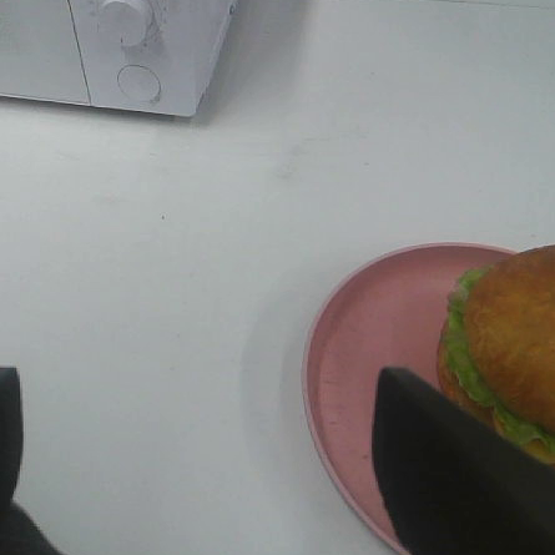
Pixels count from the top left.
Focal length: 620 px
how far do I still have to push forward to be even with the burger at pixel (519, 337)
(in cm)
The burger at pixel (519, 337): 15.5cm.
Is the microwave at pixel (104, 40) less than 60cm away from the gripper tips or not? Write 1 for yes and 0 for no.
1
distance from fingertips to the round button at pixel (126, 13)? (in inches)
Close to 14.9in.
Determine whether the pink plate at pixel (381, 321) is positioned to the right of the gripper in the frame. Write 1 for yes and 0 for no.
1
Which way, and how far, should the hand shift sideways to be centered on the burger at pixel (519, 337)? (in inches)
For the burger at pixel (519, 337): 6.0in to the right.
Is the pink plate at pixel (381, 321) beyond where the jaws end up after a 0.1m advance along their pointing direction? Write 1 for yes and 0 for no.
1
